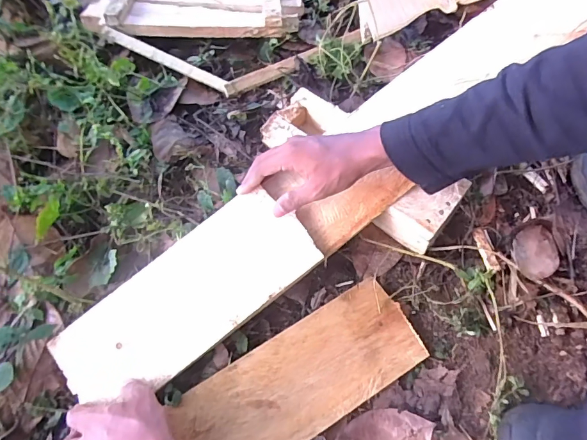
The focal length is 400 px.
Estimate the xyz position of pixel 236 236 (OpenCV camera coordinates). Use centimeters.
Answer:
(-6.6, 2.0, 46.4)

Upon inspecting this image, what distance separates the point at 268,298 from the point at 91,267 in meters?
0.232

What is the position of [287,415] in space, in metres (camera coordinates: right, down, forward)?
(-0.007, 0.209, 0.429)

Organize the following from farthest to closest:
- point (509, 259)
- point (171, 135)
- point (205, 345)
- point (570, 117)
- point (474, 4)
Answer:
point (474, 4) > point (171, 135) > point (509, 259) > point (205, 345) > point (570, 117)

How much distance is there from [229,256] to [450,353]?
0.917 ft

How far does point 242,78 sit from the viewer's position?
0.619 m

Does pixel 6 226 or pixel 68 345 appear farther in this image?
pixel 6 226

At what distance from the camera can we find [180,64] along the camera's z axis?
62.0 cm

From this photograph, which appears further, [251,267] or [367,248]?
[367,248]

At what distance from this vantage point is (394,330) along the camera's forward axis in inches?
18.22

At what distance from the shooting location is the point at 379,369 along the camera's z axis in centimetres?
44.9

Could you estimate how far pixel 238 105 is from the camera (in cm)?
60.1

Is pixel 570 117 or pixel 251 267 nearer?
pixel 570 117

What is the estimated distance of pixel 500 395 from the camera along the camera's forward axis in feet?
1.415

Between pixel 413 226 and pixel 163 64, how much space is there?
1.496 ft

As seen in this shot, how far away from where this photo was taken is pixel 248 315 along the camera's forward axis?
43.5 cm

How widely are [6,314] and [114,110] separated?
28.5 centimetres

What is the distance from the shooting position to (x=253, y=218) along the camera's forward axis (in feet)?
1.520

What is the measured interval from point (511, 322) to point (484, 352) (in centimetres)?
4.7

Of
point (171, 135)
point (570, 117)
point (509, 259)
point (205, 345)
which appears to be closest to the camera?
point (570, 117)

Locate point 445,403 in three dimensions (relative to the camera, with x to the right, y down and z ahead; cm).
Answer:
(16.7, 20.2, 44.0)

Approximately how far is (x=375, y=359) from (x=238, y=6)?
2.011ft

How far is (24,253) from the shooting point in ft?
1.643
